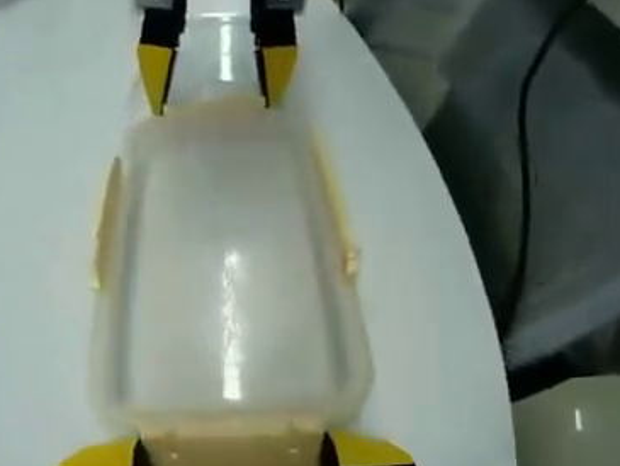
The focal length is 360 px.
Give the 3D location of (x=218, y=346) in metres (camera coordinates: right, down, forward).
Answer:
(-0.039, 0.049, 0.148)

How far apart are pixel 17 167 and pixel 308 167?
0.200 m

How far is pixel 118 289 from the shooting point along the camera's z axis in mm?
153

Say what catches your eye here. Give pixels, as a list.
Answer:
- grey mesh chair (563,150)
- clear plastic container (226,269)

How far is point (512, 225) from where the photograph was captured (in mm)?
212

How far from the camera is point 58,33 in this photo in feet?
1.044

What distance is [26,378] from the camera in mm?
117

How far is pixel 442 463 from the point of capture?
0.135 meters

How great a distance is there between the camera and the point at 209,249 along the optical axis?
175mm

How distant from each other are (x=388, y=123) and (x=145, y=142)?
177 mm

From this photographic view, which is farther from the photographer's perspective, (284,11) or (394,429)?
(284,11)

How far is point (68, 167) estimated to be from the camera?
0.629 ft

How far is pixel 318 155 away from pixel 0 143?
0.242 meters

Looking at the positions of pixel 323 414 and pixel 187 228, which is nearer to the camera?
pixel 323 414

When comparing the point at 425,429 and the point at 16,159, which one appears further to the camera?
the point at 16,159

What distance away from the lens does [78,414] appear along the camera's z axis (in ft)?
0.379

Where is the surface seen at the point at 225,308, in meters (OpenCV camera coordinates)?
(-0.038, 0.034, 0.159)

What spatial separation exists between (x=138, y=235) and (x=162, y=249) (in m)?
0.016
